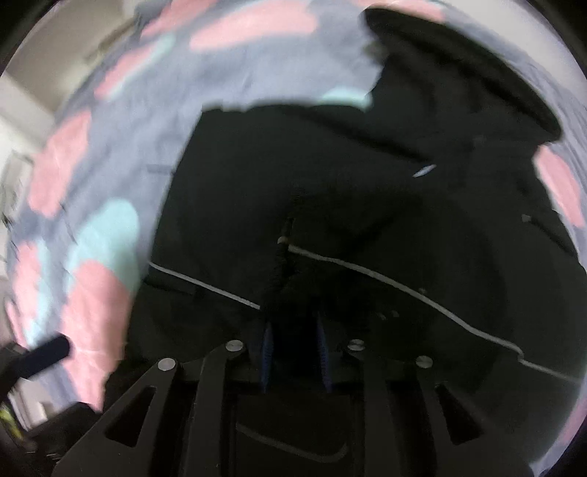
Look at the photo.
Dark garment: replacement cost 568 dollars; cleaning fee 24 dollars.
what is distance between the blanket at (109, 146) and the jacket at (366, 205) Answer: about 38.4 cm
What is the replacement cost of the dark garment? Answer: The replacement cost is 568 dollars.
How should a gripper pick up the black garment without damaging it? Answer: Pinch a thick fold of the fabric gently and lift slowly, without tugging on the light-coloured trim.
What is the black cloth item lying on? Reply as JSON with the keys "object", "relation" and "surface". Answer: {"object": "black cloth item", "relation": "on", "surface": "grey, pink and teal patterned fabric"}
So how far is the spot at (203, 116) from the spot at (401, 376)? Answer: about 28.9 cm
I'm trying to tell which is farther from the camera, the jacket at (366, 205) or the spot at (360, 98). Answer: the spot at (360, 98)
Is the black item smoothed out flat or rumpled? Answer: It is rumpled, with loose folds in the fabric.
